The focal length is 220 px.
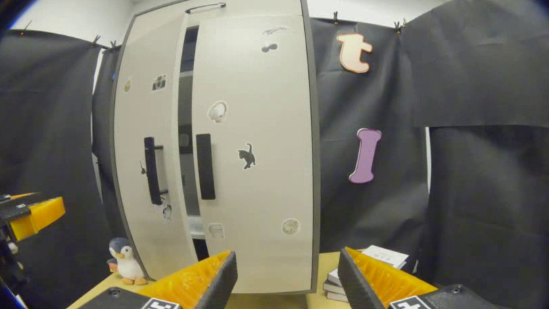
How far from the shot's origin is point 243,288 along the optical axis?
0.456m

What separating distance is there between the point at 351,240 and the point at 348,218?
146mm

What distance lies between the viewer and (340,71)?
91.6 cm

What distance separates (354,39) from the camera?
893 mm

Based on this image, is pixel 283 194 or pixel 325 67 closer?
pixel 283 194

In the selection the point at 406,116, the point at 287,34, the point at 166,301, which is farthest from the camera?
the point at 406,116

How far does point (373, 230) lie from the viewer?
947 millimetres

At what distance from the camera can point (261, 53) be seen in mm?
412

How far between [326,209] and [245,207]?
0.627 meters

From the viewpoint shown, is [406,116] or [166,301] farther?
[406,116]

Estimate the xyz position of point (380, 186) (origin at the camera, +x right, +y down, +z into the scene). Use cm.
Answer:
(50.2, 16.5, 93.1)

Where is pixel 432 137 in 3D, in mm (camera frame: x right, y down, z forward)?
(702, -101, 779)

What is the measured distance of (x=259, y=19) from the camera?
0.415 meters

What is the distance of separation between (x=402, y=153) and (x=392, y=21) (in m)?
0.875

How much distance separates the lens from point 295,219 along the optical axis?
0.441 m

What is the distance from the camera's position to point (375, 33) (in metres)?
0.879

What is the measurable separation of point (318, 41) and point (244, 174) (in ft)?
2.877
